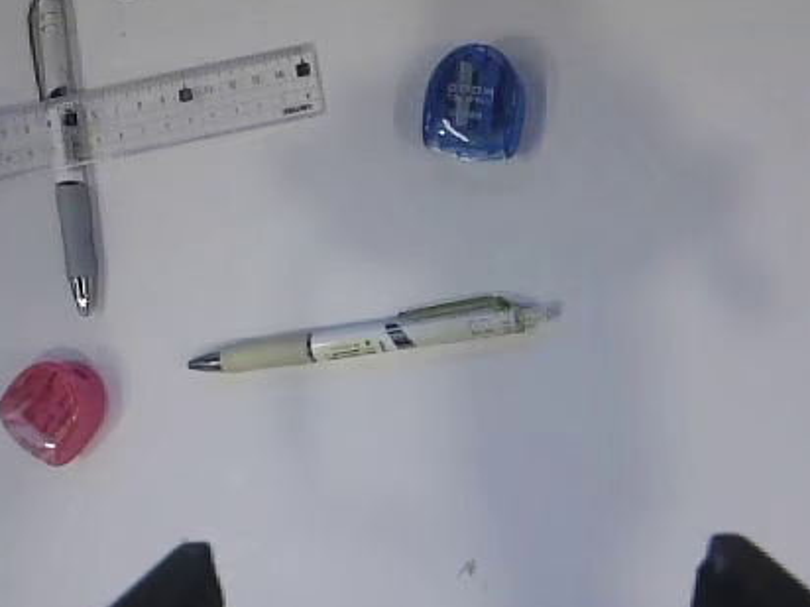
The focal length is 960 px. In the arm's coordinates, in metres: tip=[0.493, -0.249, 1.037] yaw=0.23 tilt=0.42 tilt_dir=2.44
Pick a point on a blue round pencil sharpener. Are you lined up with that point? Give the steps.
Blue round pencil sharpener: pixel (476, 95)
Going straight down, the gripper lands at: (609, 372)
Gap right in the image ~ -0.049 m
Gap up in the image ~ 0.102 m
Image right, in the arm's axes = (cos(yaw), sin(yaw)) = (cos(0.23), sin(0.23)) = (0.974, 0.228)
Image up, in the arm's axes = (-sin(yaw), cos(yaw)) = (-0.228, 0.974)
Move = gap right * image right + gap up * image up = -0.049 * (0.974, 0.228) + 0.102 * (-0.228, 0.974) = (-0.071, 0.088) m
New position = tip + move = (0.493, -0.249) + (-0.071, 0.088) = (0.422, -0.161) m
Distance to move = sqrt((-0.071)**2 + 0.088**2) = 0.113 m
Lined up (within 0.02 m)? 0.113 >= 0.02, so no
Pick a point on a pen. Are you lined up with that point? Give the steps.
Pen: pixel (484, 317)
Going straight down, the gripper lands at: (609, 372)
Gap right in the image ~ -0.047 m
Gap up in the image ~ 0.020 m
Image right, in the arm's axes = (cos(yaw), sin(yaw)) = (cos(0.23), sin(0.23)) = (0.974, 0.228)
Image up, in the arm's axes = (-sin(yaw), cos(yaw)) = (-0.228, 0.974)
Move = gap right * image right + gap up * image up = -0.047 * (0.974, 0.228) + 0.020 * (-0.228, 0.974) = (-0.050, 0.009) m
New position = tip + move = (0.493, -0.249) + (-0.050, 0.009) = (0.443, -0.240) m
Distance to move = sqrt((-0.050)**2 + 0.009**2) = 0.051 m
Lined up (within 0.02 m)? 0.051 >= 0.02, so no
